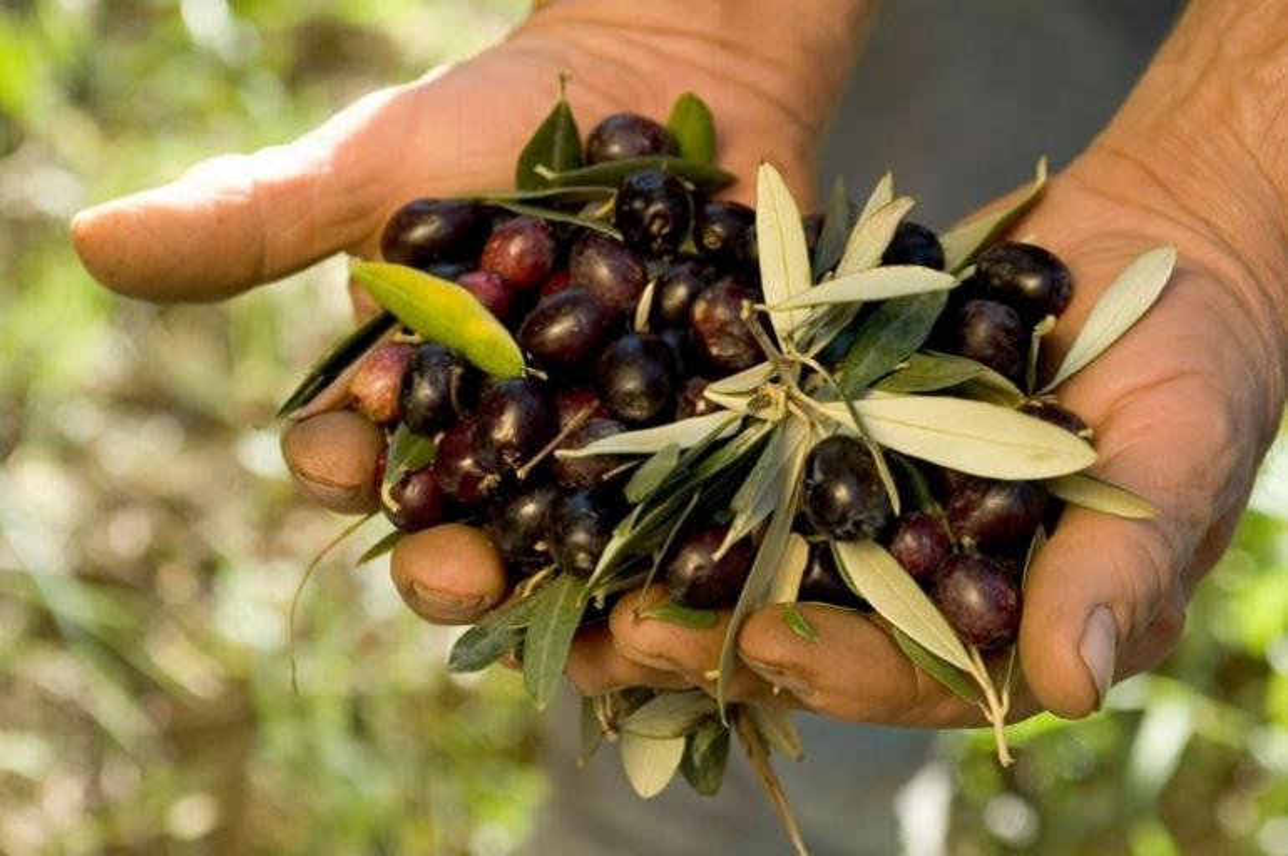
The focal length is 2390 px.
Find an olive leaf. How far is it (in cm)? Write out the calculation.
Position in the image: (763, 567)
Opposite edges: (723, 714), (807, 443)
Size in the image = √((807 - 723)² + (714 - 443)²) = 284 px
Physical size ≈ 4.8 cm
Distance from the camera = focal length · physical size / size in the image = 2390 · 4.8 / 284 = 40.4 cm
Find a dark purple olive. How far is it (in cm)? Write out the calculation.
Position in the image: (434, 233)
Opposite edges: (380, 243), (489, 221)
Size in the image = √((489 - 380)² + (243 - 221)²) = 111 px
Physical size ≈ 2.2 cm
Distance from the camera = focal length · physical size / size in the image = 2390 · 2.2 / 111 = 47.4 cm
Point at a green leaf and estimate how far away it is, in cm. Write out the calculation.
Position in the image: (967, 437)
Opposite edges: (817, 407), (1094, 460)
Size in the image = √((1094 - 817)² + (460 - 407)²) = 282 px
Physical size ≈ 4.8 cm
Distance from the camera = focal length · physical size / size in the image = 2390 · 4.8 / 282 = 40.7 cm
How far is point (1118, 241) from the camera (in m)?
0.473
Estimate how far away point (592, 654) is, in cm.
42.7
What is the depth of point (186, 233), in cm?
47.1
